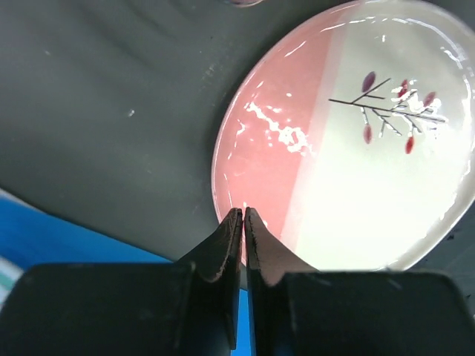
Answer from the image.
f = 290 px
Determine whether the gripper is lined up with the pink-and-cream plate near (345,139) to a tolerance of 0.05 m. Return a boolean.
false
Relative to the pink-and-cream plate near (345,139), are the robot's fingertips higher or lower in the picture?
In the picture, the robot's fingertips appear lower than the pink-and-cream plate near (345,139).
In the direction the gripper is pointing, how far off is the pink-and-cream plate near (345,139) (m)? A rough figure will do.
0.06 m ahead.
